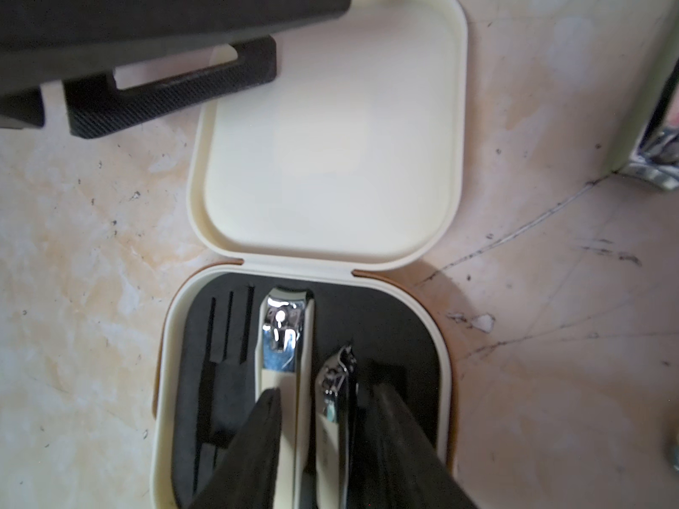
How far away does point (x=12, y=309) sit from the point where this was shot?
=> 15.6 cm
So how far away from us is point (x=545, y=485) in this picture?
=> 10.0 cm
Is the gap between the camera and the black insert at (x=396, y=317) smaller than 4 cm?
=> no
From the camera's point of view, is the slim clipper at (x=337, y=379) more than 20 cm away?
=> no
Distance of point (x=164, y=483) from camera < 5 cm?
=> no
